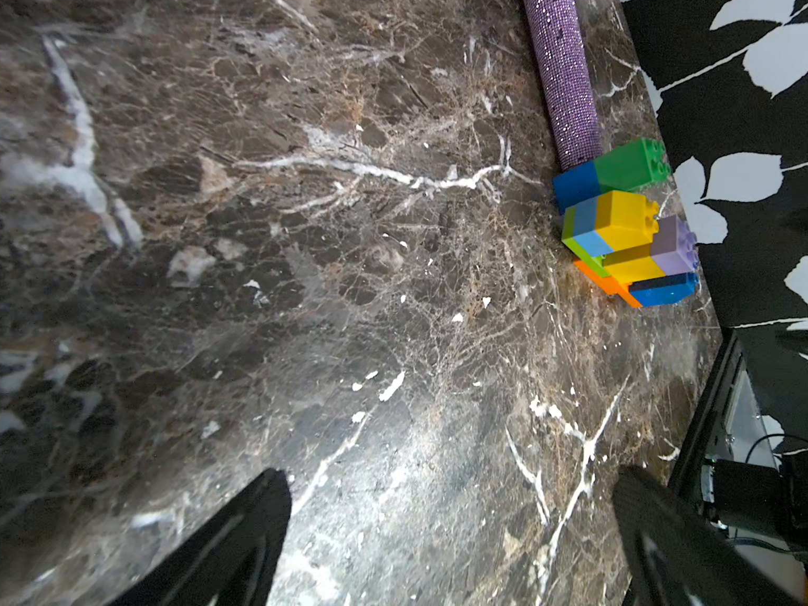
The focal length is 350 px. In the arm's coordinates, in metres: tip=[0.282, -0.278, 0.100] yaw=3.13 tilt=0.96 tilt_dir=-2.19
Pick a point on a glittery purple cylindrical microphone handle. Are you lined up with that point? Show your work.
Glittery purple cylindrical microphone handle: pixel (572, 140)
Spot straight below the gripper: (327, 443)
Offset right in the picture ~ 0.187 m
Offset up in the picture ~ 0.215 m
Picture right, in the arm's axes = (cos(yaw), sin(yaw)) = (cos(3.13), sin(3.13)) = (-1.000, 0.012)
Picture up, in the arm's axes = (-sin(yaw), cos(yaw)) = (-0.012, -1.000)
Move = offset right * picture right + offset up * picture up = 0.187 * (-1.000, 0.012) + 0.215 * (-0.012, -1.000) = (-0.190, -0.213) m
Goal = tip + move = (0.282, -0.278) + (-0.190, -0.213) = (0.092, -0.491) m
Length of the move = sqrt((-0.190)**2 + (-0.213)**2) = 0.285 m
Lined up (within 0.02 m)? 0.285 >= 0.02, so no
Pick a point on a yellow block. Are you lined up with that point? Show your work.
Yellow block: pixel (625, 213)
Spot straight below the gripper: (327, 443)
Offset right in the picture ~ 0.189 m
Offset up in the picture ~ 0.139 m
Picture right, in the arm's axes = (cos(yaw), sin(yaw)) = (cos(3.13), sin(3.13)) = (-1.000, 0.012)
Picture up, in the arm's axes = (-sin(yaw), cos(yaw)) = (-0.012, -1.000)
Move = offset right * picture right + offset up * picture up = 0.189 * (-1.000, 0.012) + 0.139 * (-0.012, -1.000) = (-0.191, -0.137) m
Goal = tip + move = (0.282, -0.278) + (-0.191, -0.137) = (0.091, -0.415) m
Length of the move = sqrt((-0.191)**2 + (-0.137)**2) = 0.235 m
Lined up (within 0.02 m)? 0.235 >= 0.02, so no
